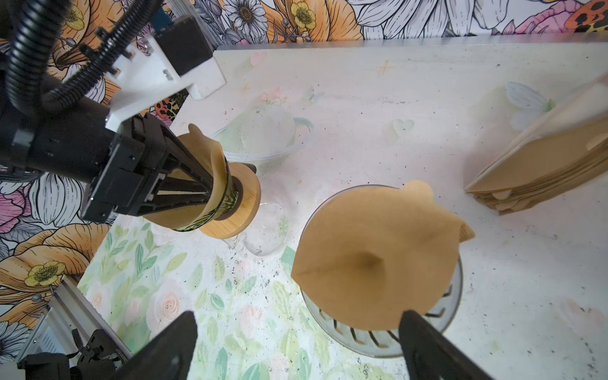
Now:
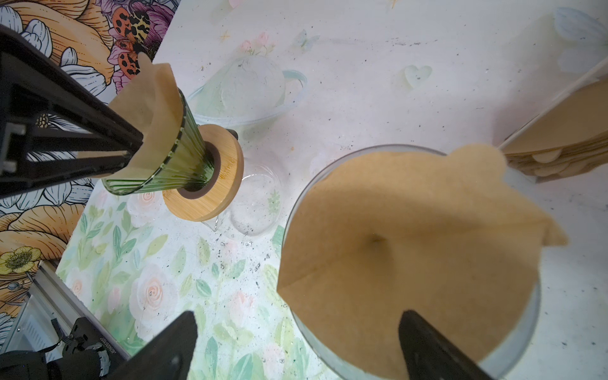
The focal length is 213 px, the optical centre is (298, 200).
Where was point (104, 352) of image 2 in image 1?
[119, 362]
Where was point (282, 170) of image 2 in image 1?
[291, 199]
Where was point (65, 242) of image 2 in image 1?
[87, 259]
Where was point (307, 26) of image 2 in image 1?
[315, 84]
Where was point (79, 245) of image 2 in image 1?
[103, 261]
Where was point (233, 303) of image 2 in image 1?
[244, 316]
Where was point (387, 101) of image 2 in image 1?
[379, 145]
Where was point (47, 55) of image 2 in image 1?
[100, 100]
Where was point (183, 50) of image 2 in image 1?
[210, 97]
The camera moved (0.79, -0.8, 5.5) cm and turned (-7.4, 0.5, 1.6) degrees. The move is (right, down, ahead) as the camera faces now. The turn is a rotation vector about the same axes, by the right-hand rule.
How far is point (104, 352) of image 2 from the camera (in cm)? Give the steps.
Match in image 1: (119, 362)
Lens distortion: small, but non-square pixels can throw off triangulation
Depth: about 35.8 cm
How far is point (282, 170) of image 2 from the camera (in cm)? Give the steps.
Match in image 1: (291, 199)
Lens distortion: small
Without the rotation = (291, 199) rotated by (7.4, -0.5, -1.6) degrees = (289, 172)
Shift in x = 289 - 282 = 7 px, too small to triangulate
Depth: about 33.2 cm
